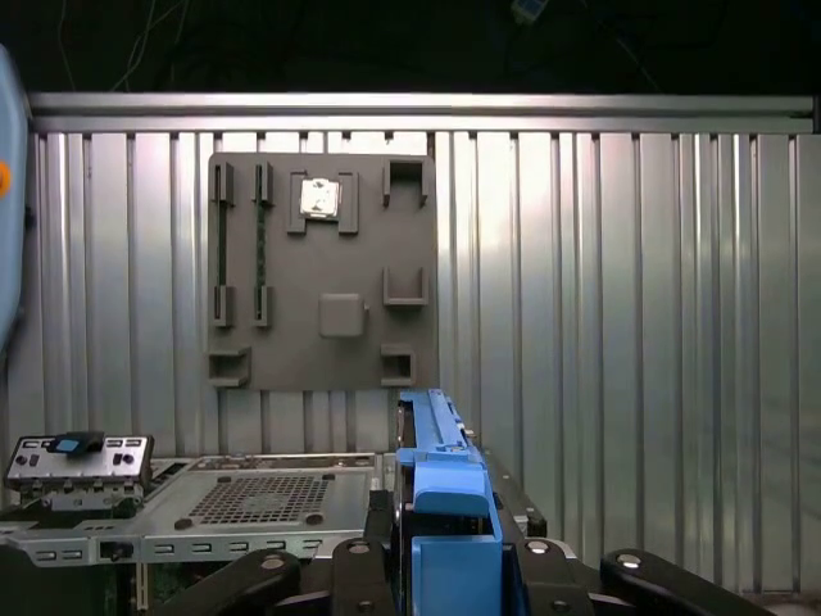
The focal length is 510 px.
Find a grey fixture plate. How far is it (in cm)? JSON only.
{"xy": [321, 270], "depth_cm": 46.3}
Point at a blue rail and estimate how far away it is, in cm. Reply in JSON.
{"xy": [436, 475], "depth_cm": 12.8}
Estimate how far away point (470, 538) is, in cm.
11.8
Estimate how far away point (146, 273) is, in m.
0.465
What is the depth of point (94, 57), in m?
1.266
